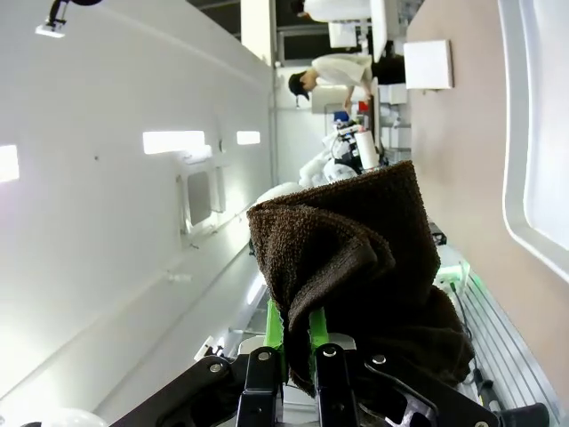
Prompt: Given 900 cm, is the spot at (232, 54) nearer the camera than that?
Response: yes

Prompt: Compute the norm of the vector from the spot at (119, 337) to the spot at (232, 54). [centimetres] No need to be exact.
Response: 359

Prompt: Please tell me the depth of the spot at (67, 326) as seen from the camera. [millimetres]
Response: 1609

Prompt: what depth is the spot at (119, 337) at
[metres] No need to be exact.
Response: 2.06

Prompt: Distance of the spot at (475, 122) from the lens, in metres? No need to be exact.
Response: 0.48

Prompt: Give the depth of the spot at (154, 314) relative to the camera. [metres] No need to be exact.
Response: 2.51

